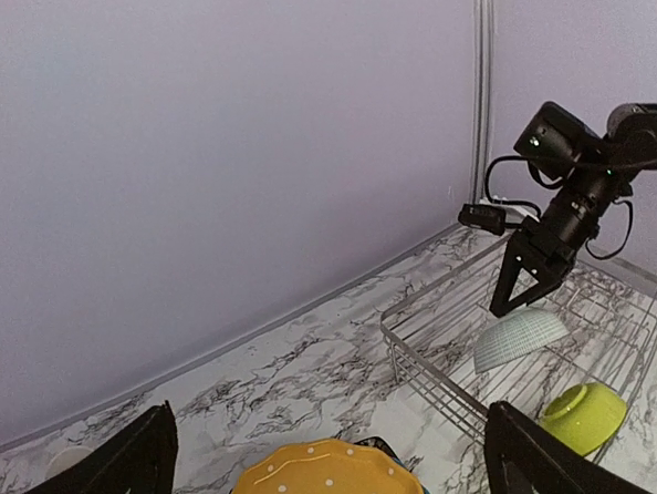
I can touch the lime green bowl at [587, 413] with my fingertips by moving 25.9 centimetres right, 18.8 centimetres down and 12.2 centimetres forward.
